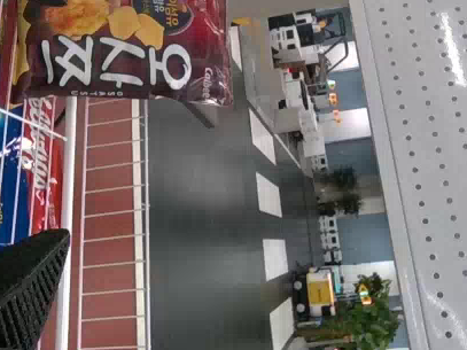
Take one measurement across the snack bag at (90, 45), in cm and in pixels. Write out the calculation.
Physical span: about 22.8 cm
Edges: (16, 45), (227, 45)
Span in the image = 227 - 16 = 211 px
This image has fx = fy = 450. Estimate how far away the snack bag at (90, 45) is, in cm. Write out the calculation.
Distance = focal length * physical span / span in the image = 450 * 22.8 / 211 = 48.6 cm
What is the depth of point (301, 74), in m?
7.73
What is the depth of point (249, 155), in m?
5.96
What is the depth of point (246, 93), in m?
6.36
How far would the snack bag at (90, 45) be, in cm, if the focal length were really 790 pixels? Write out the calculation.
Distance = focal length * physical span / span in the image = 790 * 22.8 / 211 = 85.4 cm
